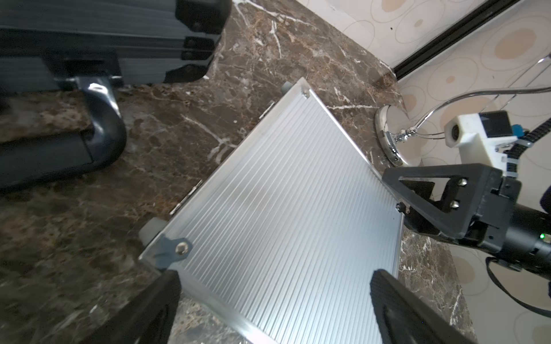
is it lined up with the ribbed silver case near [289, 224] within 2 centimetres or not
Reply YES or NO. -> NO.
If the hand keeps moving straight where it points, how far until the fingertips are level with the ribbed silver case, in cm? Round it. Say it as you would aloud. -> Eight centimetres.
